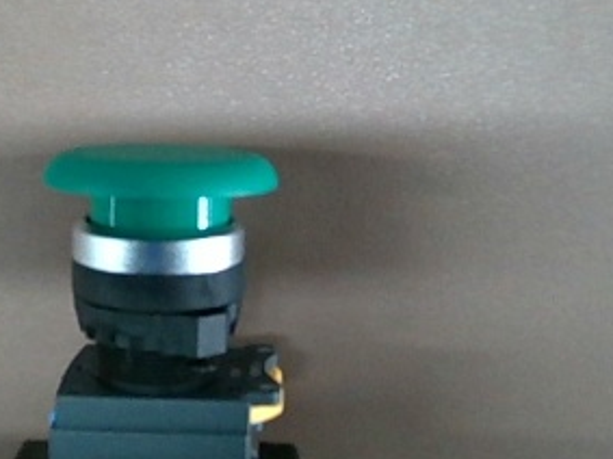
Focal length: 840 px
What is the distance between the camera and the surface at (128, 321)? Answer: 14.1 centimeters.
Taking depth into account, what's the distance between the surface at (263, 451) and the surface at (347, 384)? Answer: 2.9 centimeters.
How far off is the surface at (128, 321) from the surface at (310, 455)? Answer: 5.7 centimeters.
depth check: the surface at (347, 384) beyond the surface at (263, 451)? Answer: Yep.
the surface at (310, 455) vs the surface at (154, 457), which is further away Answer: The surface at (310, 455).
Need depth of the surface at (94, 360) from the camera. Answer: 15.2 centimeters.
Distance of the surface at (20, 70) from the lens? Answer: 16.6 centimeters.
